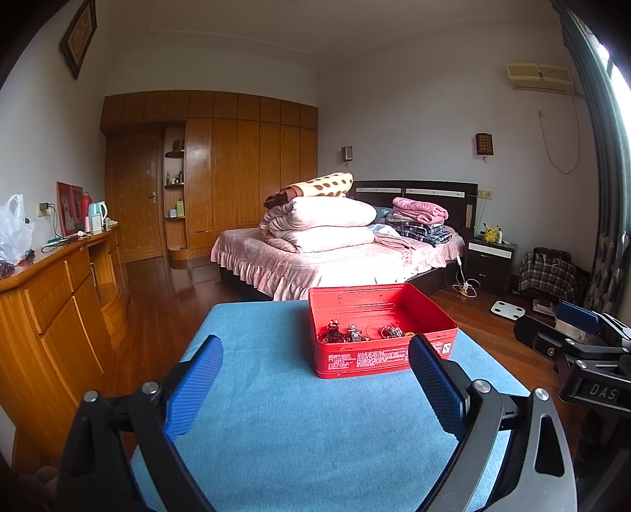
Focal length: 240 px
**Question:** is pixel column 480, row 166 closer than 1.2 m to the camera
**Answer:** No

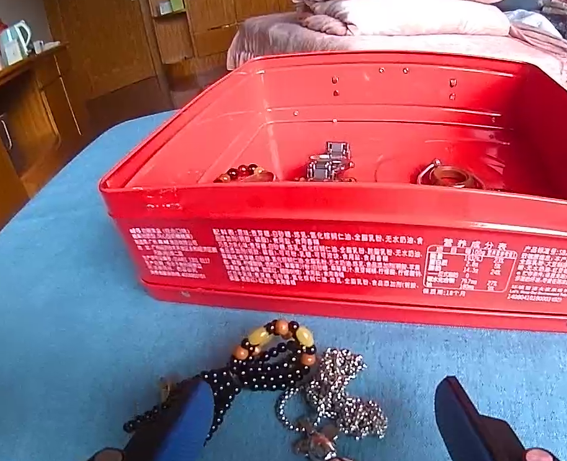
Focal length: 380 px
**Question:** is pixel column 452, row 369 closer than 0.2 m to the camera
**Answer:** Yes

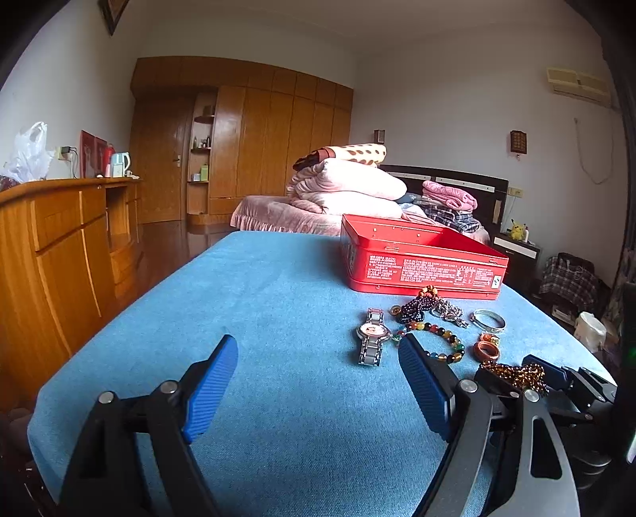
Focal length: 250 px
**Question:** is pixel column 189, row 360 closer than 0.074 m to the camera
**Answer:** No

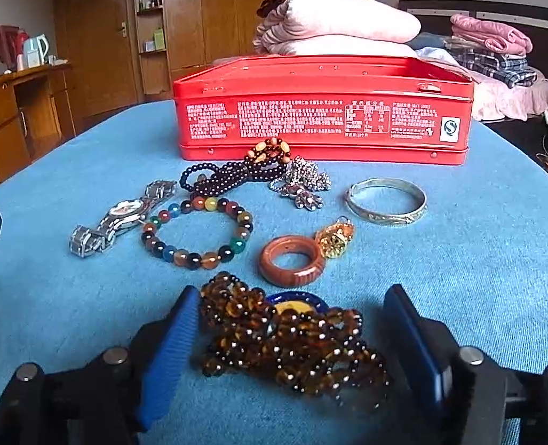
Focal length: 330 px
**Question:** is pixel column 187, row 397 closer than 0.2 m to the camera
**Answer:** Yes

